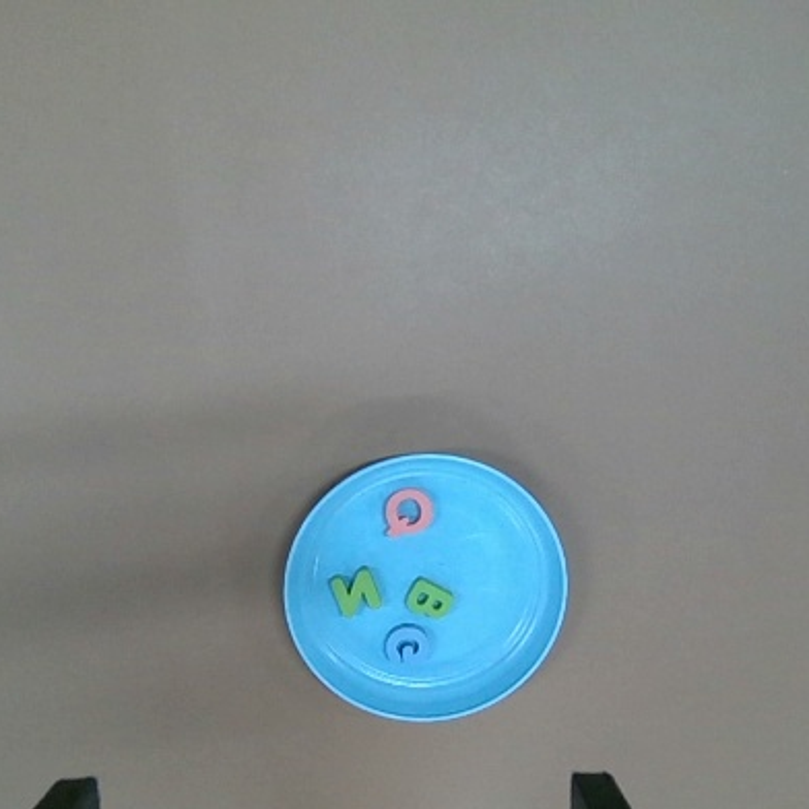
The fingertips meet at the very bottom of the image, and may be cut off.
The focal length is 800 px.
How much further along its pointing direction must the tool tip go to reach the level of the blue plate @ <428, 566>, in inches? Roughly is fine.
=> 16
